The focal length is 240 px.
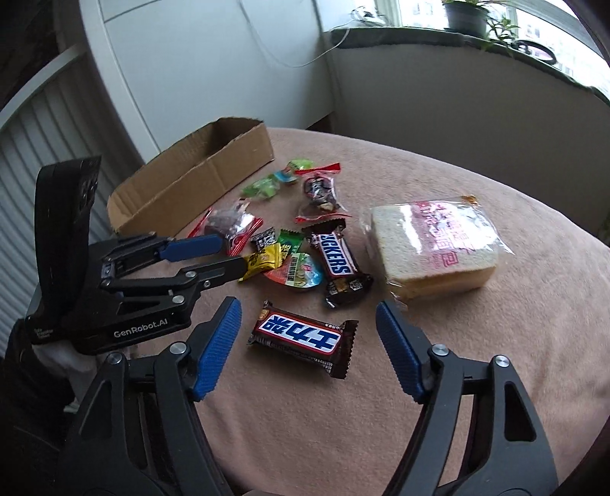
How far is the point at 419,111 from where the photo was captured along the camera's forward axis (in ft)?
1.888

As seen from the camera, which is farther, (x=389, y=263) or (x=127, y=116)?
(x=127, y=116)

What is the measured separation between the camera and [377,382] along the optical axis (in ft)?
0.438

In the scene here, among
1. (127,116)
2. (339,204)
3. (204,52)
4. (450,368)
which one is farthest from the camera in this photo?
(204,52)

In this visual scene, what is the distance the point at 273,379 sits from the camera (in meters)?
0.148

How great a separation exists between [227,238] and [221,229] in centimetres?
1.4

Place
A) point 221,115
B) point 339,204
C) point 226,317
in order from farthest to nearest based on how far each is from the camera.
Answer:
1. point 221,115
2. point 339,204
3. point 226,317

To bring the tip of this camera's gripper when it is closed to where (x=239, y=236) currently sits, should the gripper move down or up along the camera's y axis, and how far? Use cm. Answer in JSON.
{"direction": "up", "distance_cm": 4.1}

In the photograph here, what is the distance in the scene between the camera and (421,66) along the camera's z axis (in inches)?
18.31

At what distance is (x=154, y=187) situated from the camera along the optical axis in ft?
1.166

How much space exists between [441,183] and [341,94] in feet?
2.125

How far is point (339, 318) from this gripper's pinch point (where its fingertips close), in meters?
0.054

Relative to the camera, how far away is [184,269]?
14.2 centimetres

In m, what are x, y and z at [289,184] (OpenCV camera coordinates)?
(-0.022, -0.072, 0.293)

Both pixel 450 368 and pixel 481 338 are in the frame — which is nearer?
pixel 450 368

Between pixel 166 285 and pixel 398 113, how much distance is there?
2.516 ft

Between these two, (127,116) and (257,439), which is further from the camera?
(127,116)

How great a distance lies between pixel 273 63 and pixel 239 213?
0.521 metres

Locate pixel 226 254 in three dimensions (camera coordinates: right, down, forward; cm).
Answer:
(-8.3, 1.4, 23.2)

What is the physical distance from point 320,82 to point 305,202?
650 mm

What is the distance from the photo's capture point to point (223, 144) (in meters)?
0.421

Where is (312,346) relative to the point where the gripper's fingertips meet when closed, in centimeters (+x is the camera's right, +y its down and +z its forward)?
(0.2, 3.2, 1.3)

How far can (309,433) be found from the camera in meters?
0.118

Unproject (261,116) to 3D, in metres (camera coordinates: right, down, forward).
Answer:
(-0.121, -0.332, 0.560)

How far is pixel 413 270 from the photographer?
148 millimetres

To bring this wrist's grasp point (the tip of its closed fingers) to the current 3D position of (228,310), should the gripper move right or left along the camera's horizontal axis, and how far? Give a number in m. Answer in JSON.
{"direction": "left", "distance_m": 0.037}

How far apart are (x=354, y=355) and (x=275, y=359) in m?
0.058
